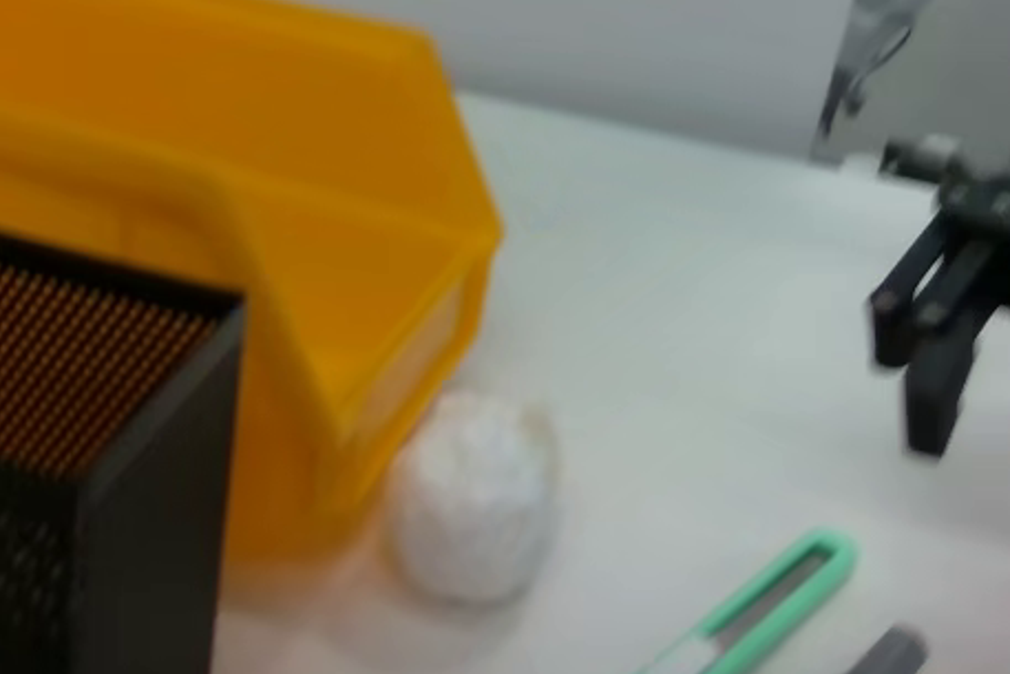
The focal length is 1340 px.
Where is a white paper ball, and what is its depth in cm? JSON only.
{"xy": [469, 507], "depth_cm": 34.1}
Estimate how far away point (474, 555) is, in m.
0.351
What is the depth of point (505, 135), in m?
0.691
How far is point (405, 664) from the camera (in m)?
0.332
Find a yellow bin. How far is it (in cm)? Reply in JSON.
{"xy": [272, 149], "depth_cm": 43.7}
